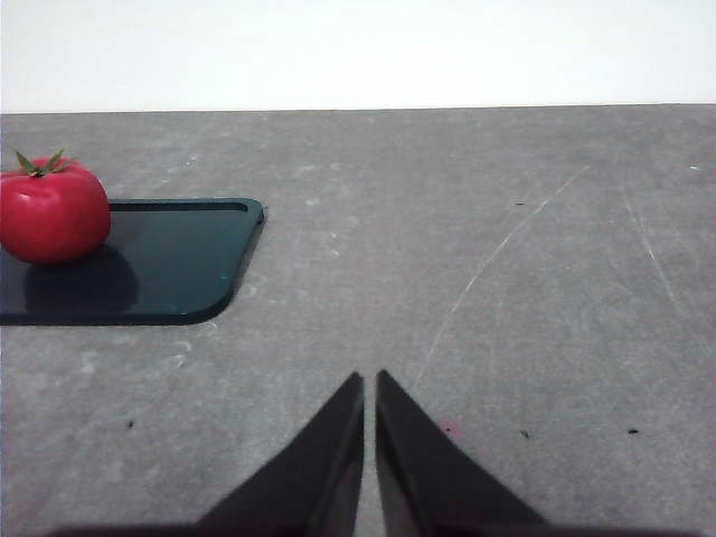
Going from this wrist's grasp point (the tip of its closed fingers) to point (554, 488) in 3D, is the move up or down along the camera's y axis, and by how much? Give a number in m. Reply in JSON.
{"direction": "down", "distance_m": 0.067}

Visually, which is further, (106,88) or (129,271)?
(106,88)

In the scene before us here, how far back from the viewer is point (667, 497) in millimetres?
217

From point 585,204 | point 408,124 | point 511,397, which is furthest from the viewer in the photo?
point 408,124

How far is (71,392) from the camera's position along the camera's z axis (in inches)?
10.75

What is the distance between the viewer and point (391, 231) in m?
0.409

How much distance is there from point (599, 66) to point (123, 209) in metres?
0.587

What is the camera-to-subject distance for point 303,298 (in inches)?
13.32

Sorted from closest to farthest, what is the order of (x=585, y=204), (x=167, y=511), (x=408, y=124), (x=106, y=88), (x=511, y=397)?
(x=167, y=511) < (x=511, y=397) < (x=585, y=204) < (x=408, y=124) < (x=106, y=88)

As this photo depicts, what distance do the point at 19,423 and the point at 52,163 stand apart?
19.3 centimetres

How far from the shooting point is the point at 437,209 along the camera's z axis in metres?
0.439

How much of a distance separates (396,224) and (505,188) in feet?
0.403

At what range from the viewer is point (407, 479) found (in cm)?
7.8

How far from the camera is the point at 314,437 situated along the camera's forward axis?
0.089 m

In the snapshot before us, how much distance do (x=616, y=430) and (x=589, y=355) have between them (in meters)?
0.052

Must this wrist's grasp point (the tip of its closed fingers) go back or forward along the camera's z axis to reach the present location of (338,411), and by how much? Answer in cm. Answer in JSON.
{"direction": "back", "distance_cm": 2.4}

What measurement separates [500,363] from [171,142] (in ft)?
1.537

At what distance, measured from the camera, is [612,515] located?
211mm

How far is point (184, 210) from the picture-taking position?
440 millimetres

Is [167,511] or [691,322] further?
[691,322]

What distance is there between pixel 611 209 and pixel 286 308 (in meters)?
0.289

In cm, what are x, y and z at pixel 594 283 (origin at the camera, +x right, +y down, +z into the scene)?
(15.5, 1.1, 34.5)

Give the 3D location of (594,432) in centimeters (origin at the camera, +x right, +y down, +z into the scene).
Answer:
(11.0, 8.0, 24.5)

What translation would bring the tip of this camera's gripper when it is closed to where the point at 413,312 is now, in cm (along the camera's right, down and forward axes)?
(2.9, 0.0, 19.9)

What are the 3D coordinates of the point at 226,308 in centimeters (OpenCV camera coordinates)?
(-9.2, 2.7, 33.1)

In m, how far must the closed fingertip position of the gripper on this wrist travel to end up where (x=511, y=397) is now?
0.164

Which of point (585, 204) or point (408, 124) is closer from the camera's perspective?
point (585, 204)
